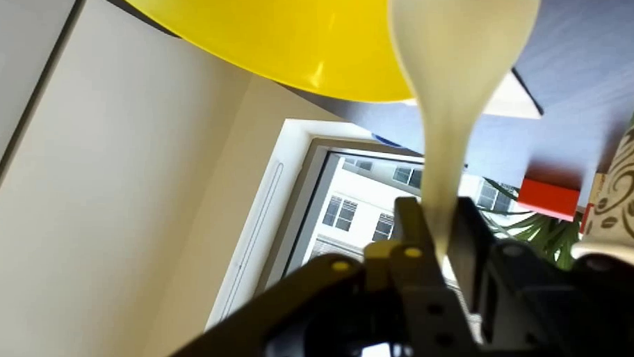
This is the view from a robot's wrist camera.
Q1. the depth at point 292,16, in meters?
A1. Approximately 0.299 meters.

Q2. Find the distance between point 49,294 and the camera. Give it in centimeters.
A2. Approximately 156.3 centimeters.

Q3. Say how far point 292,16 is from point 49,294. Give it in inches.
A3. Approximately 61.0 inches.

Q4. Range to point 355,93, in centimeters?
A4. Approximately 28.9 centimeters.

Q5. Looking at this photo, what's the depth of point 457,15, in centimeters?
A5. Approximately 13.4 centimeters.

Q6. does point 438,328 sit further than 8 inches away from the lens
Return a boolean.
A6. False

